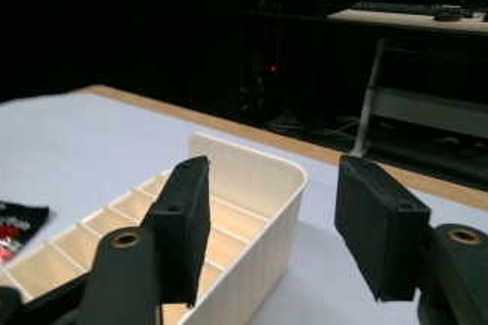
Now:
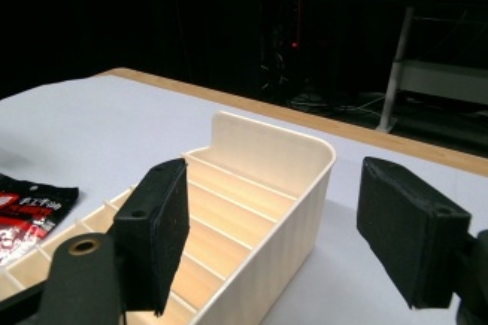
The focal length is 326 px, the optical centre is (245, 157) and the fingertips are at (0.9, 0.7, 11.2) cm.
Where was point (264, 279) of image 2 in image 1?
[236, 300]
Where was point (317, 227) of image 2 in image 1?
[289, 248]
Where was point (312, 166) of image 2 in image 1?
[285, 188]
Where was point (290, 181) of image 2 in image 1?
[263, 202]
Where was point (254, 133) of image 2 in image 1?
[230, 155]
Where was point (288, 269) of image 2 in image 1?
[260, 290]
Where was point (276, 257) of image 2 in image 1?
[249, 277]
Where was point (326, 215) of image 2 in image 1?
[298, 237]
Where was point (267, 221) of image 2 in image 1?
[240, 241]
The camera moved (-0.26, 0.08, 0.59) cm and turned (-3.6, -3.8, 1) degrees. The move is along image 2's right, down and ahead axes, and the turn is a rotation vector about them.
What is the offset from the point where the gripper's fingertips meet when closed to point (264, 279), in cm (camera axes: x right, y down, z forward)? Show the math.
Same point in image 1: (236, 300)
Lens distortion: small
With the camera's turn undone = (236, 300) rotated by (3.6, 3.8, -1) degrees = (260, 276)
Parallax in x = 260 - 264 = -4 px, too small to triangulate
Estimated depth ≈ 18.4 cm
Right of the camera = (x - centre x) × depth / focal length = (264 - 245) × 18.4 / 326 = 1.1 cm
Down from the camera = (y - centre y) × depth / focal length = (279 - 157) × 18.4 / 326 = 6.9 cm
From the fingertips = (right, down, depth) - fingertips = (1.1, 6.9, 18.4) - (0.9, 0.7, 11.2) = (0.2, 6.2, 7.2) cm
If I closed now, would that point be between the fingertips? no
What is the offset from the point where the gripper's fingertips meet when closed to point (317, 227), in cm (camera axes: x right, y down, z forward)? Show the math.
Same point in image 1: (289, 248)
Lens distortion: small
With the camera's turn undone = (289, 248) rotated by (3.6, 3.8, -1) degrees = (312, 226)
Parallax in x = 312 - 317 = -5 px, too small to triangulate
Estimated depth ≈ 24.7 cm
Right of the camera = (x - centre x) × depth / focal length = (317 - 245) × 24.7 / 326 = 5.5 cm
Down from the camera = (y - centre y) × depth / focal length = (227 - 157) × 24.7 / 326 = 5.3 cm
From the fingertips = (right, down, depth) - fingertips = (5.5, 5.3, 24.7) - (0.9, 0.7, 11.2) = (4.6, 4.6, 13.5) cm
If I closed now, would that point be between the fingertips? no
